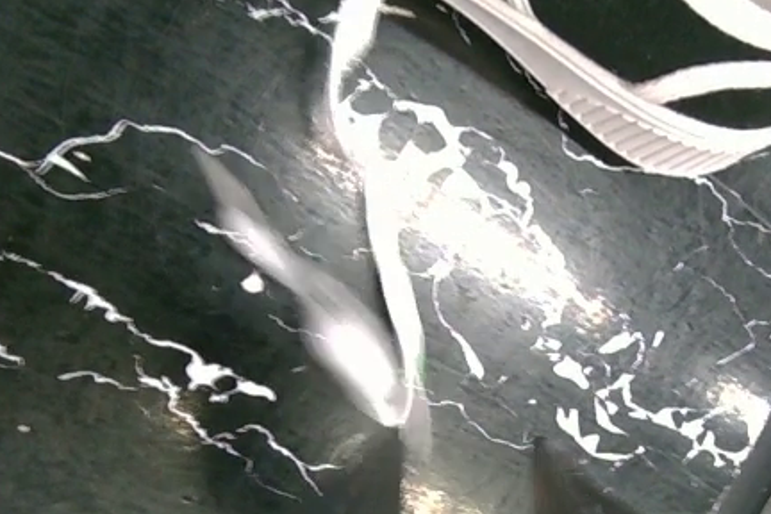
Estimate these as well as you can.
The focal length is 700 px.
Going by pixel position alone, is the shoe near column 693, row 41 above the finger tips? Yes.
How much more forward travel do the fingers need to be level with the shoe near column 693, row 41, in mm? That'd be 79 millimetres.
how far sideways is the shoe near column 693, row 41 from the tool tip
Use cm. About 5 centimetres right, I think.
